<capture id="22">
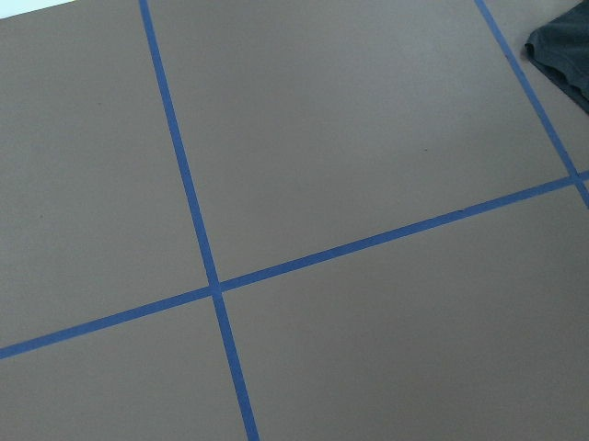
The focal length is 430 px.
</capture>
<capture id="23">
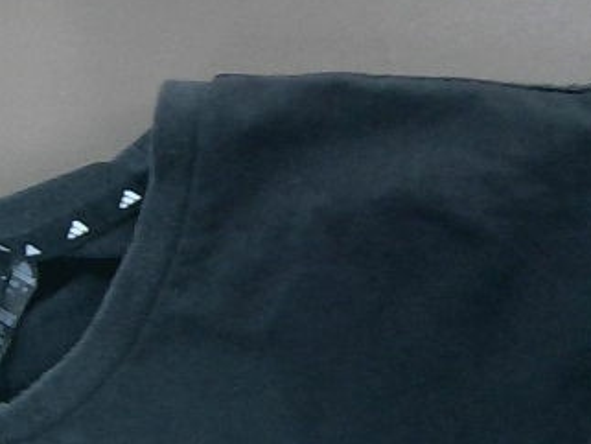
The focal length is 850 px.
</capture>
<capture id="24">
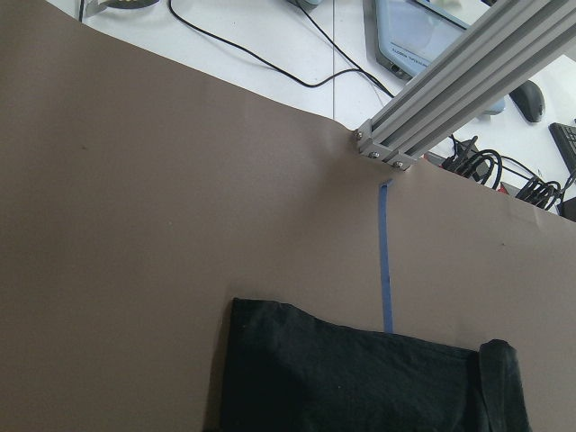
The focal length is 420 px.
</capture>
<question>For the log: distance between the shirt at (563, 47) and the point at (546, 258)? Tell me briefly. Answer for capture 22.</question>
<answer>approx 26.4 centimeters</answer>
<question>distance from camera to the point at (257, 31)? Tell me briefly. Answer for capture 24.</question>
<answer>Roughly 61.6 centimeters.</answer>
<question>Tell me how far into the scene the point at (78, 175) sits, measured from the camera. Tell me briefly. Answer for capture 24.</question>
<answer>Approximately 30.1 centimeters.</answer>
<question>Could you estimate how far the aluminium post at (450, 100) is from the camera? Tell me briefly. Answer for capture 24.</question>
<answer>That's 36.6 centimeters.</answer>
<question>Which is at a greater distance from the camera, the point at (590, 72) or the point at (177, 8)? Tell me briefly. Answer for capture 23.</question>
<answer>The point at (177, 8) is deeper.</answer>
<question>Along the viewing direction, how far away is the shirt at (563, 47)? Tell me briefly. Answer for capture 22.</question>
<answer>50.6 centimeters from the camera.</answer>
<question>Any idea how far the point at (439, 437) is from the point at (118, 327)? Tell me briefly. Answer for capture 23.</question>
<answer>That's roughly 10.6 centimeters.</answer>
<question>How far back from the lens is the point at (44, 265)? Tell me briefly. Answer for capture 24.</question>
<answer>Close to 26.8 centimeters.</answer>
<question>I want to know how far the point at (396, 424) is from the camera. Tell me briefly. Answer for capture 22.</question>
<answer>It's about 38.7 centimeters away.</answer>
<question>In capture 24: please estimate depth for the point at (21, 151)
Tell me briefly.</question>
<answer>Close to 28.9 centimeters.</answer>
